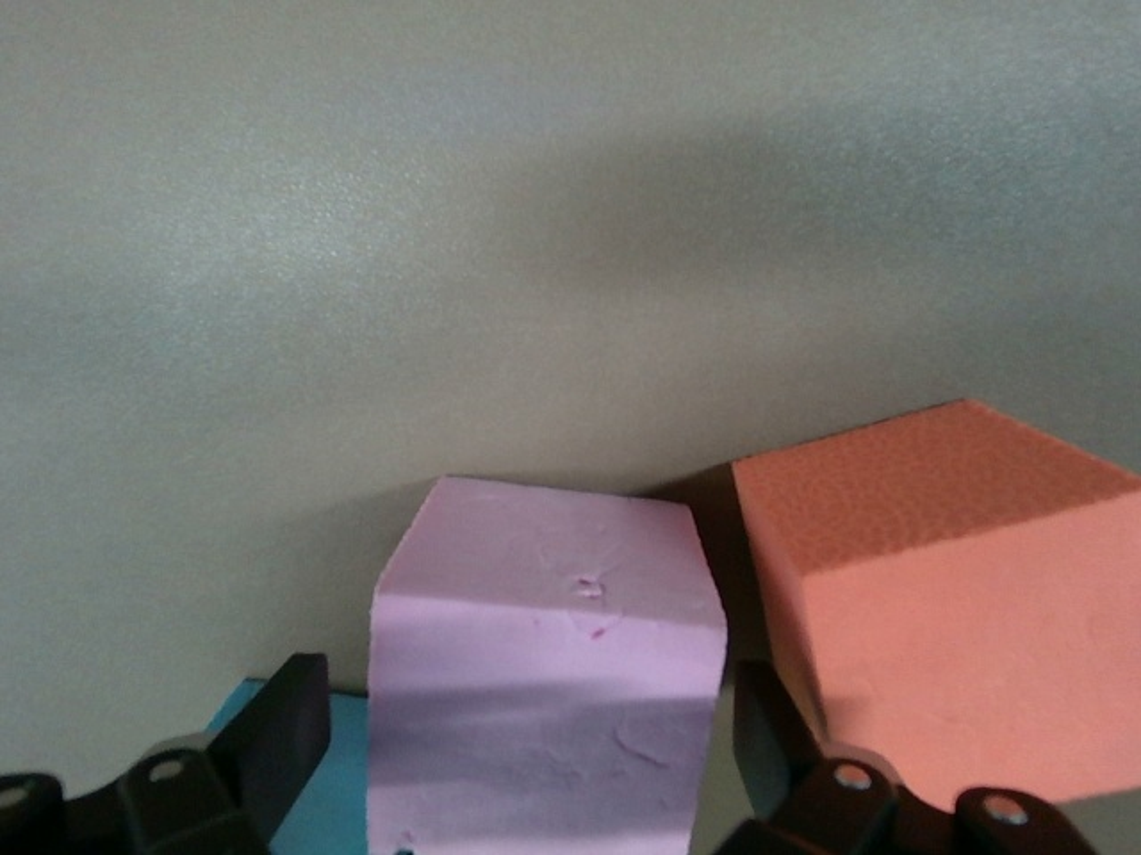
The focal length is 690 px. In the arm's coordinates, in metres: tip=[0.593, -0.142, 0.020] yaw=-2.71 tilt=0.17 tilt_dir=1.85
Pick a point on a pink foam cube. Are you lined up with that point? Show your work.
Pink foam cube: pixel (544, 686)
Where the gripper would land: (532, 696)
Offset right in the image ~ 0.006 m
Offset up in the image ~ 0.026 m
Image right, in the arm's axes = (cos(yaw), sin(yaw)) = (cos(-2.71), sin(-2.71)) = (-0.908, -0.418)
Image up, in the arm's axes = (-sin(yaw), cos(yaw)) = (0.418, -0.908)
Move = offset right * image right + offset up * image up = 0.006 * (-0.908, -0.418) + 0.026 * (0.418, -0.908) = (0.005, -0.026) m
Goal = tip + move = (0.593, -0.142) + (0.005, -0.026) = (0.598, -0.168) m
Length of the move = sqrt(0.005**2 + (-0.026)**2) = 0.026 m
Lined up (within 0.02 m)? 0.026 >= 0.02, so no
